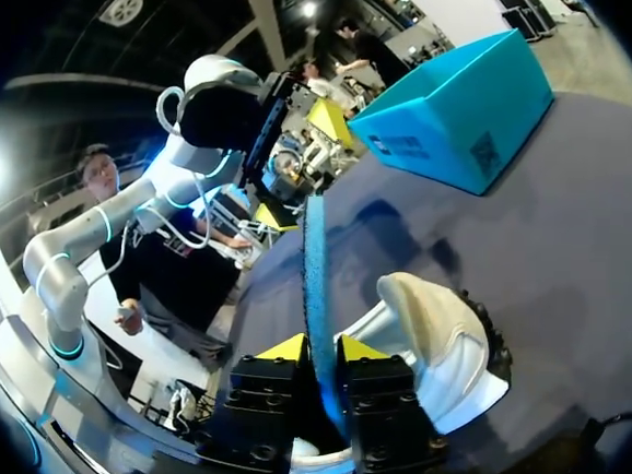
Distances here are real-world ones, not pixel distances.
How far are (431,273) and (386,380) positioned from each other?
0.636 feet

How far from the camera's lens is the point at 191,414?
1.30 metres

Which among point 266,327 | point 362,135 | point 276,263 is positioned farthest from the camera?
point 276,263

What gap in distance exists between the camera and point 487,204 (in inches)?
8.65

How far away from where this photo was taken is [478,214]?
22.3 centimetres

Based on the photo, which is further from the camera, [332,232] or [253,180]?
[332,232]

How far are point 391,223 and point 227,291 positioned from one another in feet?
2.49

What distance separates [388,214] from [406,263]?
134 millimetres

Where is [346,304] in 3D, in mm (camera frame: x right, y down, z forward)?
(42, 95, 313)

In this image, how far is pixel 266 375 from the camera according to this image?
0.234 ft

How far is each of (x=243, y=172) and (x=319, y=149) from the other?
3102 millimetres

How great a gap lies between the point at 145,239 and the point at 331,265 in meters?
0.72

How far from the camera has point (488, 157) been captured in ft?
0.70

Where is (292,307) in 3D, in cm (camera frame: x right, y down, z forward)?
(-4.6, 13.6, 42.9)

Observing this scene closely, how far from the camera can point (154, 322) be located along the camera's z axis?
2378mm

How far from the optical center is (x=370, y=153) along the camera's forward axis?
0.73 m

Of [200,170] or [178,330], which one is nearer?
[200,170]

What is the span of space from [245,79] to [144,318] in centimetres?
332.0

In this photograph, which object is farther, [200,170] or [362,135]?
[362,135]

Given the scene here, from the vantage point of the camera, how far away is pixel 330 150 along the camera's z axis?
3137 mm

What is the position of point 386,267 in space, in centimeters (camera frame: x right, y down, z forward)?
(9.6, 4.0, 30.1)

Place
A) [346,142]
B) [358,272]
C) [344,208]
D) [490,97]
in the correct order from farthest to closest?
1. [344,208]
2. [358,272]
3. [490,97]
4. [346,142]

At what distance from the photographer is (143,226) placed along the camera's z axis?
0.56 meters
